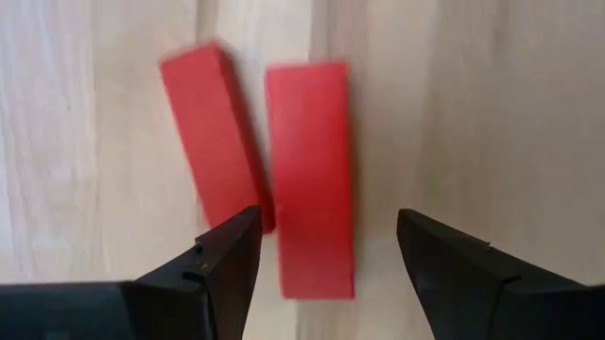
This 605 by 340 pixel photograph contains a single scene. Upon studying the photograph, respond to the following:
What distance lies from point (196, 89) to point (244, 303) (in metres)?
0.08

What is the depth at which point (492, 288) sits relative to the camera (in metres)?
0.06

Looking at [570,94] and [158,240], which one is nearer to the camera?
[570,94]

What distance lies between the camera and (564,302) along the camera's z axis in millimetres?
48

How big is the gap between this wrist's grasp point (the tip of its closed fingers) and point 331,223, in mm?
12

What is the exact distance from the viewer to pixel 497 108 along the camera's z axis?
12.4 centimetres

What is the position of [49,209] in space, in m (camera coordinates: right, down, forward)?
(-0.127, 0.018, 0.150)

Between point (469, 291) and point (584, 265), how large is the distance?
0.10m

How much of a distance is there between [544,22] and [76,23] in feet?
0.65

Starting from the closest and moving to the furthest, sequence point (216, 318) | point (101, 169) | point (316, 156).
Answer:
point (216, 318)
point (316, 156)
point (101, 169)

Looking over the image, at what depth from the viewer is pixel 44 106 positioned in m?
0.14

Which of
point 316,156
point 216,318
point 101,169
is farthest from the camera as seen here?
point 101,169

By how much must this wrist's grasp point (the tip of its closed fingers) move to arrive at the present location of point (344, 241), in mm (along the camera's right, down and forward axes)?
(6, 8, 13)

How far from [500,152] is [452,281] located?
0.248ft

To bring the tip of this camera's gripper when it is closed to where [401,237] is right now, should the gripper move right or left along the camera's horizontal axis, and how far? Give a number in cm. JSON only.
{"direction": "right", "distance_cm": 2.3}

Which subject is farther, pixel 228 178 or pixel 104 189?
pixel 104 189

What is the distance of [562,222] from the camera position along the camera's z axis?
12.7cm

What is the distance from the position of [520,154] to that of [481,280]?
0.08 meters

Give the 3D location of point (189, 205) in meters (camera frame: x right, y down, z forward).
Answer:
(-0.054, 0.015, 0.143)

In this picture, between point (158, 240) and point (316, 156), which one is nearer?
point (316, 156)

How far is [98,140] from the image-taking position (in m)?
0.14

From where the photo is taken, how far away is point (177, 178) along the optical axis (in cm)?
14.2

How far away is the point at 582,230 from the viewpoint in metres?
0.13

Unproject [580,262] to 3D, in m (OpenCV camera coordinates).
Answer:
(0.117, 0.038, 0.128)

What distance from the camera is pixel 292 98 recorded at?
0.11m

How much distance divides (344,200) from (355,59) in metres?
0.06

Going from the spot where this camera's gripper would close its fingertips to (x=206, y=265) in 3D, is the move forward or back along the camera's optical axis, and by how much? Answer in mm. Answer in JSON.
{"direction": "back", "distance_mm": 44}
